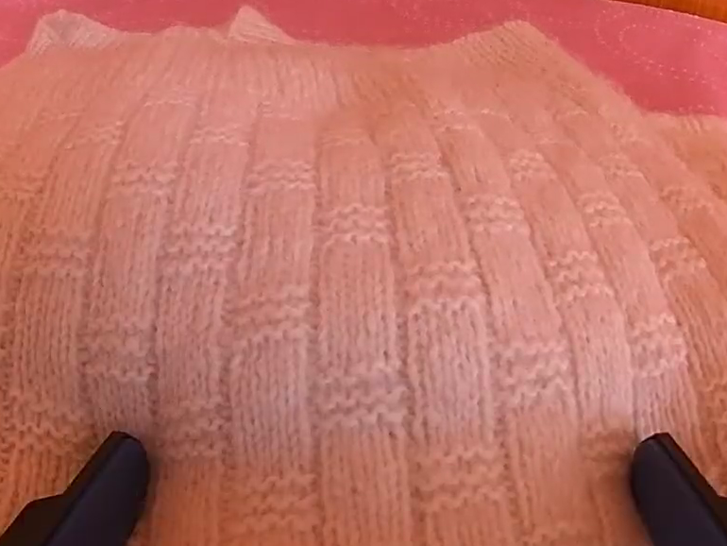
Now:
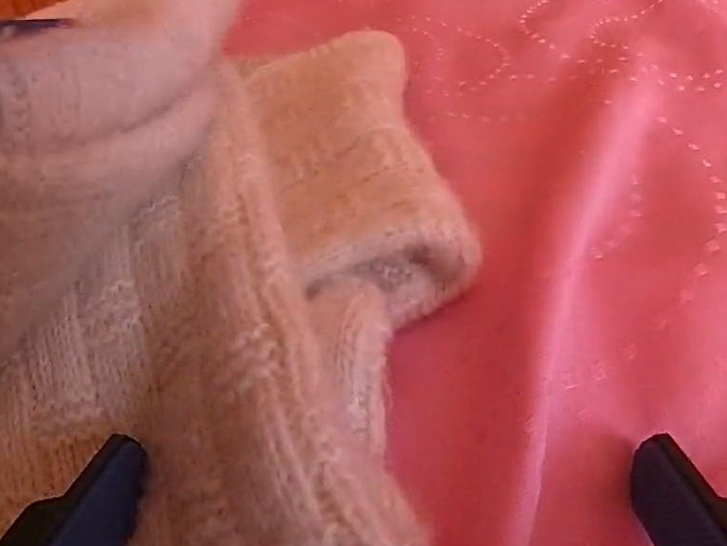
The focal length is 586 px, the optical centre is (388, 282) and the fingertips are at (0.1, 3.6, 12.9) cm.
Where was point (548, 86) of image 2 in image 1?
out of view
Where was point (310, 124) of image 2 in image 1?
out of view
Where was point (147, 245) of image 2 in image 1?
[680, 284]
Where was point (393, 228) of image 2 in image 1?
out of view
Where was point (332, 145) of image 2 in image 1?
out of view
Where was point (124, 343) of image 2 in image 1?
[670, 379]
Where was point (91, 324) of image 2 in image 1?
[638, 352]
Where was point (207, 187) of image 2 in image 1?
out of view
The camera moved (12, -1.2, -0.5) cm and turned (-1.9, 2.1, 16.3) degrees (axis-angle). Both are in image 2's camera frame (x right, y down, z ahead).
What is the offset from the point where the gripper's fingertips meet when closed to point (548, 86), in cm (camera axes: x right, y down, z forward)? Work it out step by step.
In image 1: out of view, so can't triangulate
Depth ≈ 22.2 cm
Right of the camera ≈ 6.5 cm
Down from the camera ≈ -7.9 cm
Offset = (right, down, depth) - fingertips = (6.5, -7.9, 22.2) - (0.1, 3.6, 12.9) = (6.4, -11.5, 9.3) cm
Between the fingers? no
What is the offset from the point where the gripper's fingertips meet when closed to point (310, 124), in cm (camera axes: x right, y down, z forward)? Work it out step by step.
In image 1: out of view, so can't triangulate
Depth ≈ 16.7 cm
Right of the camera ≈ -2.3 cm
Down from the camera ≈ -4.7 cm
Offset = (right, down, depth) - fingertips = (-2.3, -4.7, 16.7) - (0.1, 3.6, 12.9) = (-2.4, -8.3, 3.8) cm
Between the fingers? no
